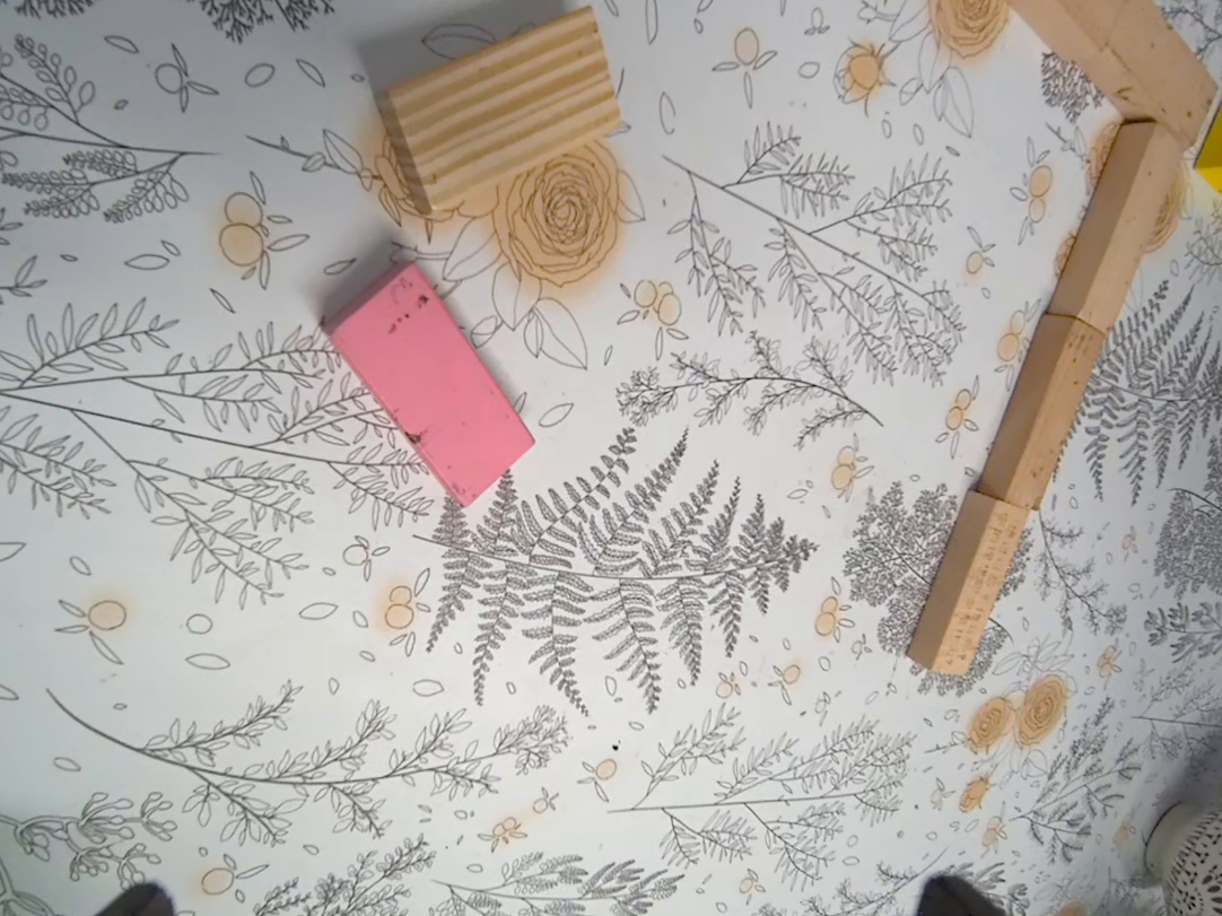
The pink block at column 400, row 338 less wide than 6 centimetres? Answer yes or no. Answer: Yes.
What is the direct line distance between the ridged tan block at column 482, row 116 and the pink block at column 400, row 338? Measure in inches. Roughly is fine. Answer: 2 inches.
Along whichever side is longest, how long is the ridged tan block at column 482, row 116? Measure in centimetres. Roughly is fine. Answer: 6 centimetres.
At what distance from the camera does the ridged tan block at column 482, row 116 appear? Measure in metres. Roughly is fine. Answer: 0.19 metres.
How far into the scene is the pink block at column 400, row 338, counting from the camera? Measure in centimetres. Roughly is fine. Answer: 20 centimetres.
